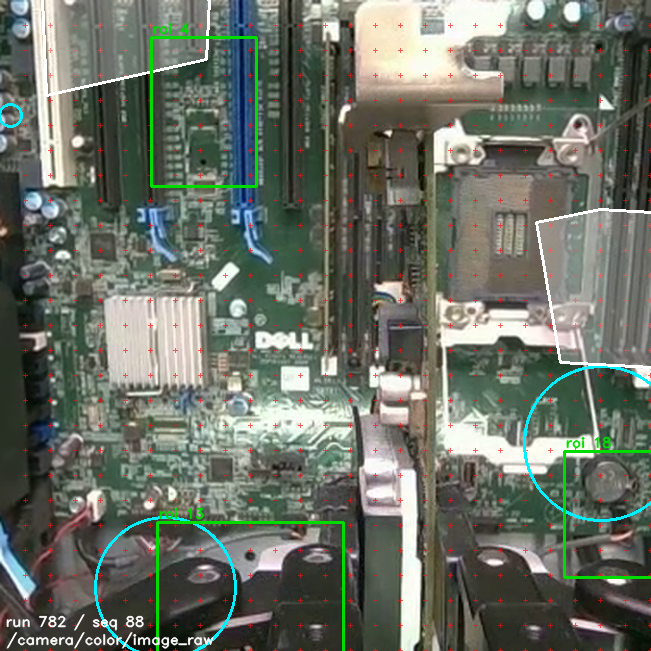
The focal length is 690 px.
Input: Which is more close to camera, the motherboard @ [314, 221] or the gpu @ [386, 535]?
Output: The gpu
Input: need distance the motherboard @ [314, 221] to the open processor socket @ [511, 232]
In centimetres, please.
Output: About 8.6 cm
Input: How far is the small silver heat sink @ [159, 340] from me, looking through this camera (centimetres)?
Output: About 31.0 cm
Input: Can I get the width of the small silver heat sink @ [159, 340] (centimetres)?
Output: About 4.5 cm
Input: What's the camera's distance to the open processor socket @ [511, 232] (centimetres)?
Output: About 29.8 cm
